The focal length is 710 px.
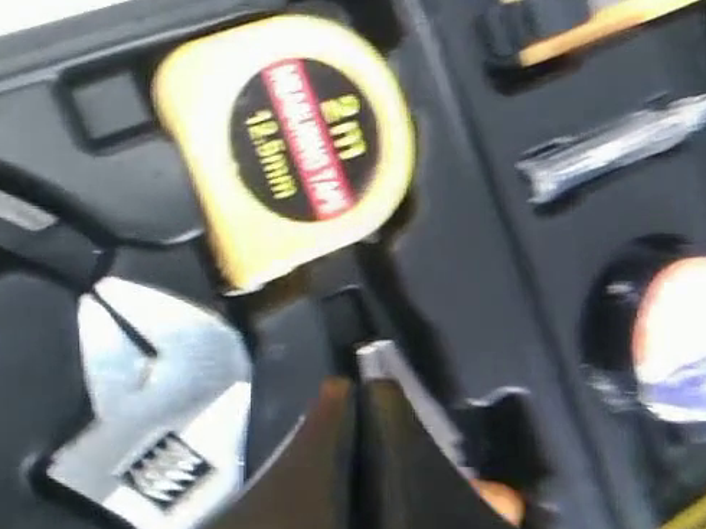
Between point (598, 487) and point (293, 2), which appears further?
point (598, 487)

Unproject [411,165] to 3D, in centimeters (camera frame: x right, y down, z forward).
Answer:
(1.6, -2.6, 18.9)

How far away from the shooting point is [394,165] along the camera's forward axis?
183mm

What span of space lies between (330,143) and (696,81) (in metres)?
0.142

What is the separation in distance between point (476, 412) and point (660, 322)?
62 mm

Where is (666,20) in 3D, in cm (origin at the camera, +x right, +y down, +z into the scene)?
(10.4, -8.1, 23.8)

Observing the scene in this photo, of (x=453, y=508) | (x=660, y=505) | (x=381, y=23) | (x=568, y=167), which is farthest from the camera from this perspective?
(x=660, y=505)

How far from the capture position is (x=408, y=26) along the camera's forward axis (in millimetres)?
188

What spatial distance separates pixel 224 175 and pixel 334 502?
0.342 feet

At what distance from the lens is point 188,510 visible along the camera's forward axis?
0.565ft

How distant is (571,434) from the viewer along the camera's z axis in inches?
8.42

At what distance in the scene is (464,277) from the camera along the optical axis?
0.645ft

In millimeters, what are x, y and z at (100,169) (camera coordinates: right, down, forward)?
(-57, -21, 159)

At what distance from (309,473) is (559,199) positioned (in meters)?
0.153

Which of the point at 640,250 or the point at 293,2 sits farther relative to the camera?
the point at 640,250

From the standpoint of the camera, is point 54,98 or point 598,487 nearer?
point 54,98

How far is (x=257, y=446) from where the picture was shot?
177 millimetres

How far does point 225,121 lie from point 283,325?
5.2 centimetres

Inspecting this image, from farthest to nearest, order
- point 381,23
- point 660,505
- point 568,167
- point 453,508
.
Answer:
point 660,505 > point 568,167 > point 381,23 > point 453,508

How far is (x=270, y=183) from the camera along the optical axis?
171mm

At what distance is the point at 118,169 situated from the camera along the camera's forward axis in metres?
0.160

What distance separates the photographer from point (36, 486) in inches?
6.22

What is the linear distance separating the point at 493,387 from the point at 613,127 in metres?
0.089
